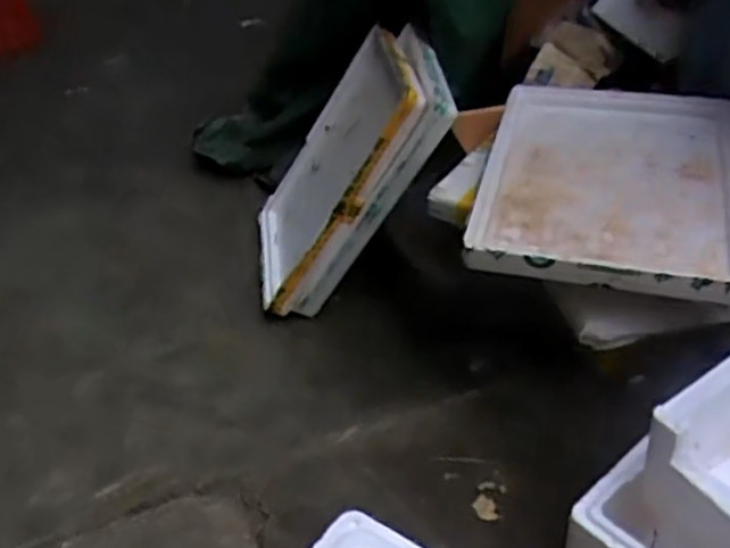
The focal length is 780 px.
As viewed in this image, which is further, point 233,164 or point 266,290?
point 233,164

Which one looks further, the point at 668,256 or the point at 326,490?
the point at 326,490

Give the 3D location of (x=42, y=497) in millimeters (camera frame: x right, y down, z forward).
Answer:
(-578, 401, 1396)

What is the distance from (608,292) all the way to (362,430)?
1.813 feet

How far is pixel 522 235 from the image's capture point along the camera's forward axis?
4.283ft

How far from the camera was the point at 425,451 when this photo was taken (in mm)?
1495

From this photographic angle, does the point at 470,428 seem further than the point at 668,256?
Yes

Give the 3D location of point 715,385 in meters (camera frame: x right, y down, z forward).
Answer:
(0.454, 0.145, 1.007)

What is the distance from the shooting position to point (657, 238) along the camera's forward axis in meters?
1.248

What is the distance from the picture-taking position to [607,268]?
3.897 feet

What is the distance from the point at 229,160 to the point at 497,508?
1404 mm

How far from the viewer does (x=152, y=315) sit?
1.952 metres

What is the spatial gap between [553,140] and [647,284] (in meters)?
0.433

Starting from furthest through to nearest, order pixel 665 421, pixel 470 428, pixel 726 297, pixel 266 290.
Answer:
pixel 266 290 > pixel 470 428 > pixel 726 297 > pixel 665 421

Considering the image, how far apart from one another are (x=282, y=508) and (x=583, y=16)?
1.385 m

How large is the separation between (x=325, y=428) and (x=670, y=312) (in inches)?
27.11

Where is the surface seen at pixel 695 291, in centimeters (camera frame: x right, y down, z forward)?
(49.7, 2.7, 117.0)

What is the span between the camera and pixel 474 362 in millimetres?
1675

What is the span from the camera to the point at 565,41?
196.1 cm

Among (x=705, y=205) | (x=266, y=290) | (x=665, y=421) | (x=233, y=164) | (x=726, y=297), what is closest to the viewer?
(x=665, y=421)

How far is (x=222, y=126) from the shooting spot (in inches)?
93.12

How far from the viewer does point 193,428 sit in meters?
1.558

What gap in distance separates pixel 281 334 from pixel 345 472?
476mm
